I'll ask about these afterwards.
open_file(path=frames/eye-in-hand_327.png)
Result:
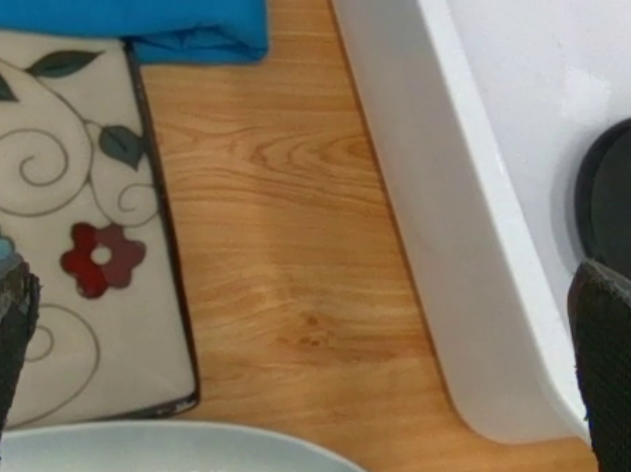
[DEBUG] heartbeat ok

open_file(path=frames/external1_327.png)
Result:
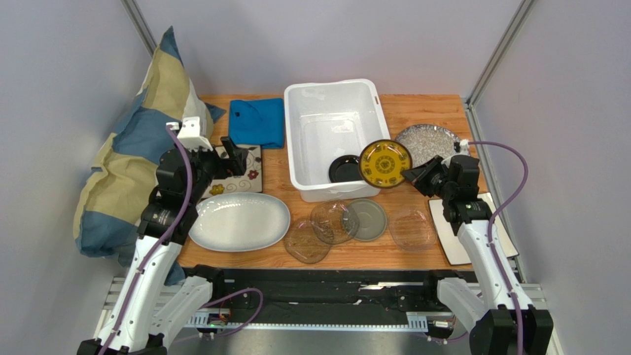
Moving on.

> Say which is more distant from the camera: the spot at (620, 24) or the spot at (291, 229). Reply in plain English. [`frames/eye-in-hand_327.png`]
I think the spot at (620, 24).
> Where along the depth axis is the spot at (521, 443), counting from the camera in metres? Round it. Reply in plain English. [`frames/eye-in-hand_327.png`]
The camera is 0.48 m from the spot at (521, 443).
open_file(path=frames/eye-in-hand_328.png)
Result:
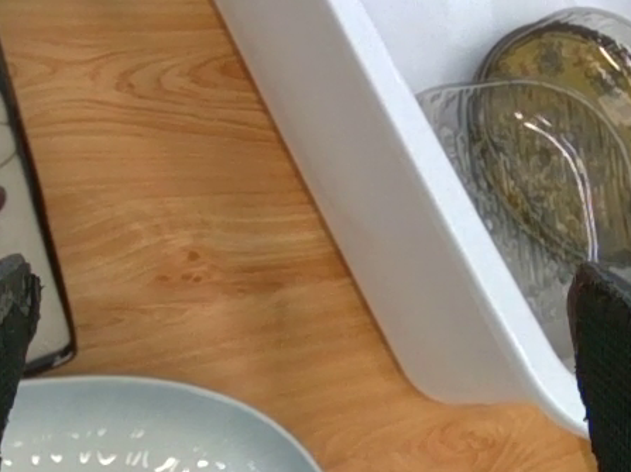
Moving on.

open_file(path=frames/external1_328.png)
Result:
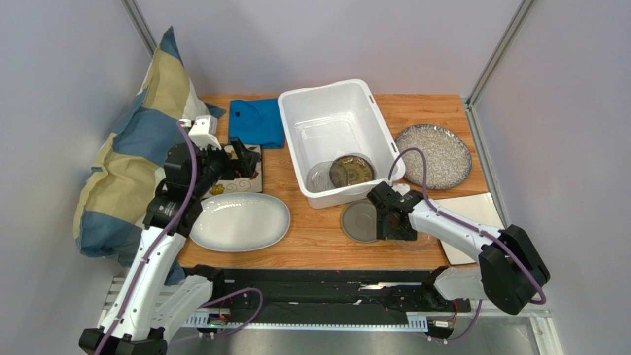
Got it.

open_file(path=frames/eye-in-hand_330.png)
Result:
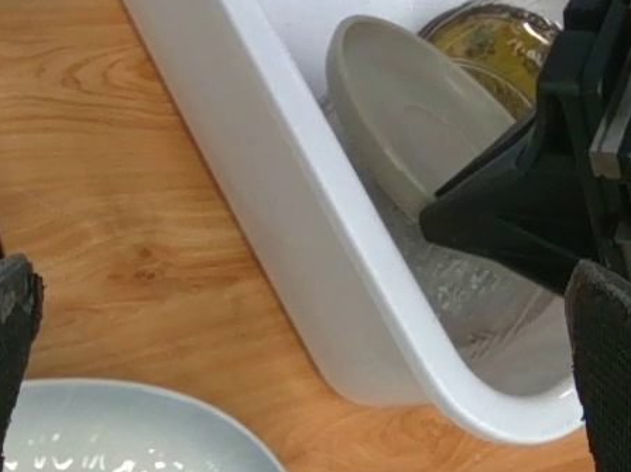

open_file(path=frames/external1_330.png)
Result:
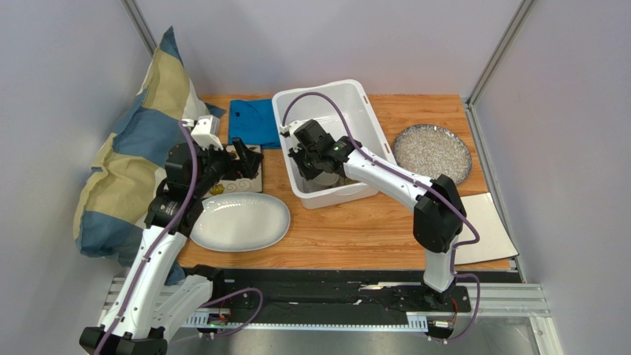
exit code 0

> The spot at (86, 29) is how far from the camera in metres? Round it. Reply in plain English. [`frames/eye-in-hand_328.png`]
It's about 0.46 m away.
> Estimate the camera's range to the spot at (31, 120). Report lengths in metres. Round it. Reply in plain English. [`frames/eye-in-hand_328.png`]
Roughly 0.43 m from the viewpoint.
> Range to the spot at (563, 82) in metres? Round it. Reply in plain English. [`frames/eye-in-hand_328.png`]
Somewhere near 0.53 m.
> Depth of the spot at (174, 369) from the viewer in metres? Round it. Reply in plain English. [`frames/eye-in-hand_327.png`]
Around 0.43 m.
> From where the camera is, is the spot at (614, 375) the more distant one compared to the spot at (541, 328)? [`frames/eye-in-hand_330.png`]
no
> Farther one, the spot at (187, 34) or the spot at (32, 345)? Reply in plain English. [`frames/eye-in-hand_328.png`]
The spot at (187, 34), by depth.
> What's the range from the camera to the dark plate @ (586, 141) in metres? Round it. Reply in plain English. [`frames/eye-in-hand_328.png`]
About 0.51 m.
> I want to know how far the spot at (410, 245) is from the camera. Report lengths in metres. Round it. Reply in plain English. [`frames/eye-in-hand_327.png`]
Maybe 0.48 m.
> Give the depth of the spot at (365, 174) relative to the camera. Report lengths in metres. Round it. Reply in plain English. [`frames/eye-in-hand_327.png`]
0.51 m or so.
